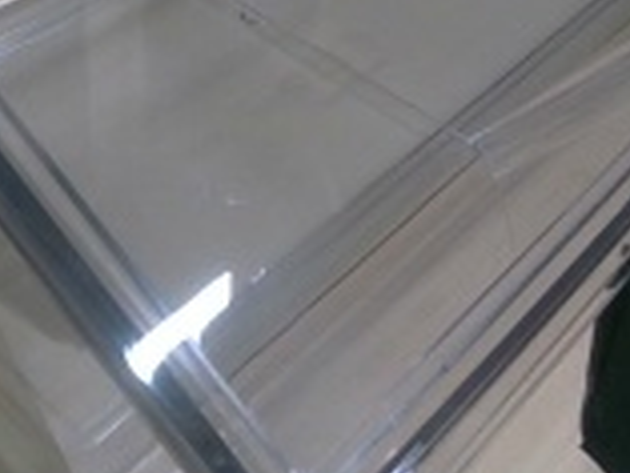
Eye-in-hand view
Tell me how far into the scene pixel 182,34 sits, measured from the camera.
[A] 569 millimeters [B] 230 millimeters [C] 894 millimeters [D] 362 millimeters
B
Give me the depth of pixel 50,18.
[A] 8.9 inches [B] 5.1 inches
A
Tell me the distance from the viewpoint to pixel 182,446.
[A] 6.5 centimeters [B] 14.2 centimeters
A
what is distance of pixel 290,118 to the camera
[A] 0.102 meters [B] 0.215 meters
B
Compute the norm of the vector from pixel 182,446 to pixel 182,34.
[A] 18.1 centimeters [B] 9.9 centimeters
A
